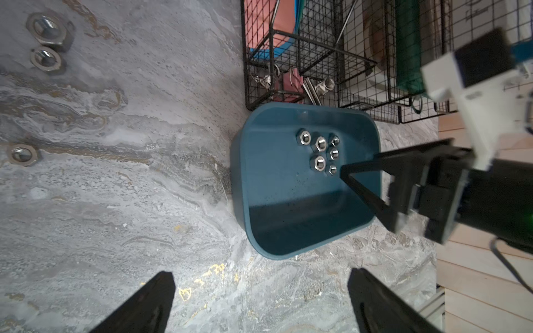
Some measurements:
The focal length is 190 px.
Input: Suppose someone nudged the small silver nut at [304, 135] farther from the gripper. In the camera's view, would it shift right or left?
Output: Right
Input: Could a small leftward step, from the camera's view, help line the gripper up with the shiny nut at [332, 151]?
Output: No
